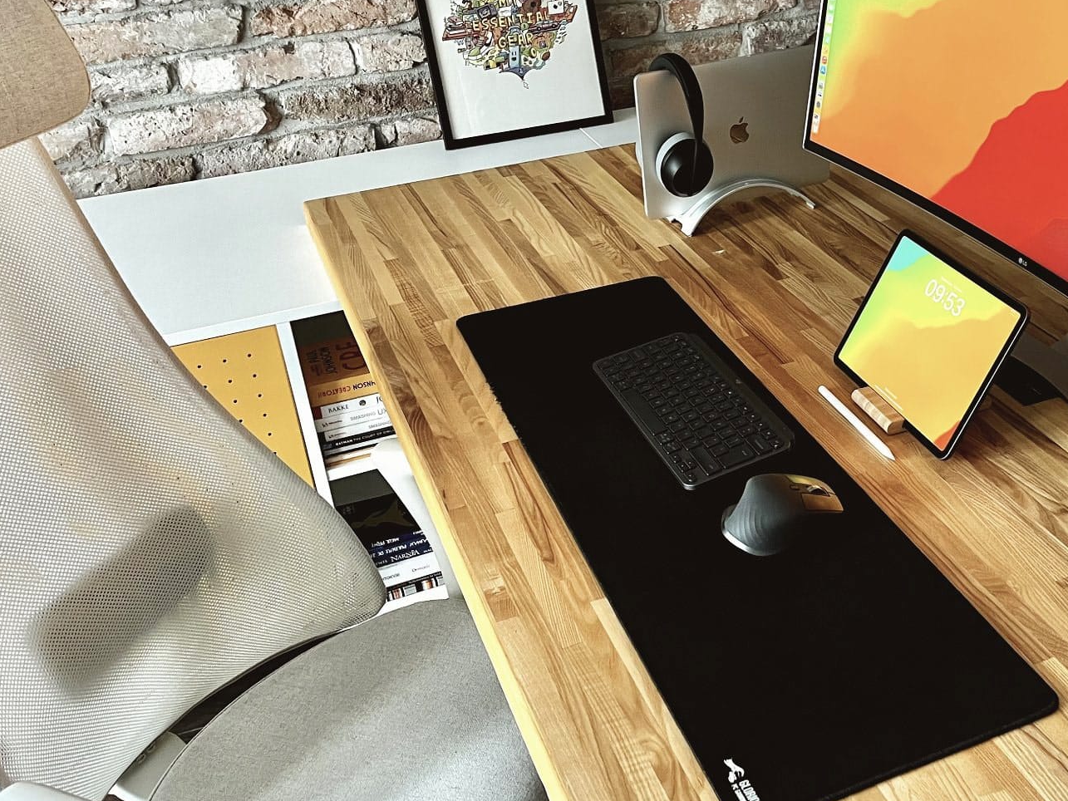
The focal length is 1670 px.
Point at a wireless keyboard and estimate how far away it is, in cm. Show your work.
Pixel: (692, 407)
Endpoints: (609, 354), (769, 457)
Apparent size = sqrt((769 - 609)^2 + (457 - 354)^2) = 190 px
True size: about 22.6 cm
Depth = focal length * true size / apparent size = 1670 * 22.6 / 190 = 198.6 cm
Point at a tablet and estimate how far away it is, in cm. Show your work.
Pixel: (928, 341)
Endpoints: (912, 233), (942, 455)
Apparent size = sqrt((942 - 912)^2 + (455 - 233)^2) = 224 px
True size: about 26.2 cm
Depth = focal length * true size / apparent size = 1670 * 26.2 / 224 = 195.3 cm
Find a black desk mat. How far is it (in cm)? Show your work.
Pixel: (732, 615)
Endpoints: (483, 316), (932, 759)
Apparent size = sqrt((932 - 483)^2 + (759 - 316)^2) = 631 px
True size: about 63.5 cm
Depth = focal length * true size / apparent size = 1670 * 63.5 / 631 = 168.1 cm
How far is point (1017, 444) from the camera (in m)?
1.940
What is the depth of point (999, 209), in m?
1.983
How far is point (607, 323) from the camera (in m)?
2.221
